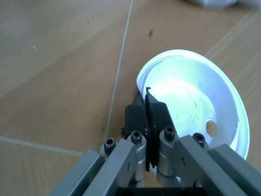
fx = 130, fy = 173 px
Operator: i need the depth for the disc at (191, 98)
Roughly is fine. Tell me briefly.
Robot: Somewhere near 16 cm.
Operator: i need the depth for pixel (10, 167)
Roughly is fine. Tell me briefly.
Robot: Somewhere near 16 cm.
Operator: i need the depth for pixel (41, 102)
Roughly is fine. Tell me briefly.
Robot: Somewhere near 19 cm.
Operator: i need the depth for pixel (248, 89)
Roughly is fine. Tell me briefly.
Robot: Somewhere near 17 cm.
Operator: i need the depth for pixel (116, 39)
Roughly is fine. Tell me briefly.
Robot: Somewhere near 23 cm.
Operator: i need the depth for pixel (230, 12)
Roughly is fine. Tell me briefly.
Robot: Somewhere near 23 cm.
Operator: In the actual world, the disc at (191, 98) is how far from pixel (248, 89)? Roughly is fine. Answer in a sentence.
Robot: It comes to 9 cm.
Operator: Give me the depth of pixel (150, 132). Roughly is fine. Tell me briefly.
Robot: Close to 10 cm.
